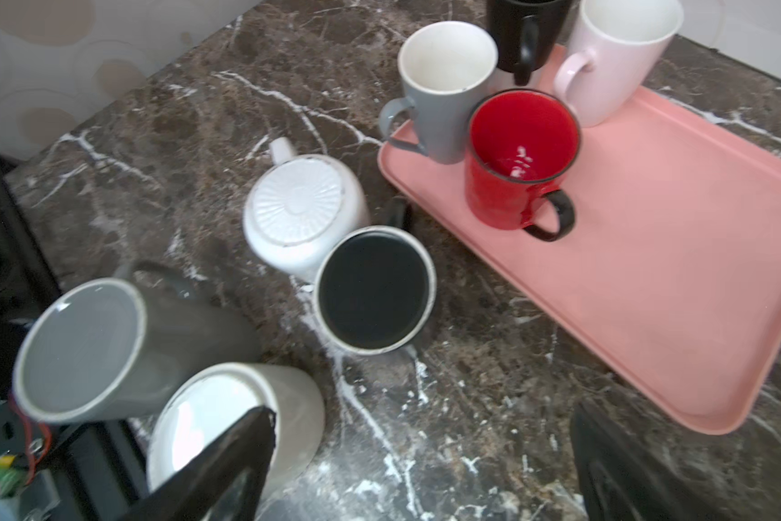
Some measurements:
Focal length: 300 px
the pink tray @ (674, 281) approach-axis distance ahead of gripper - 170mm.
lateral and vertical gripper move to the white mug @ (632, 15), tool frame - 192mm to the right, then 141mm up.
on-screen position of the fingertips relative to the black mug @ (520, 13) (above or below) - Below.
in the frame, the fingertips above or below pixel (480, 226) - Below.
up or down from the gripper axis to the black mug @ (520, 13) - Up.
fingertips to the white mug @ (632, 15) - 367mm.
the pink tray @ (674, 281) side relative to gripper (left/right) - Right.
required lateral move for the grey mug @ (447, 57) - Right.
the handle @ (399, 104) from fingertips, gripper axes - 20mm to the left, then 74mm up, then 214mm forward.
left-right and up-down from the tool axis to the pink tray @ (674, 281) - 226mm to the right, then 60mm down.
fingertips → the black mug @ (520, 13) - 322mm.
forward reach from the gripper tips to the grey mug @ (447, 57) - 260mm.
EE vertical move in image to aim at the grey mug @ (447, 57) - Up.
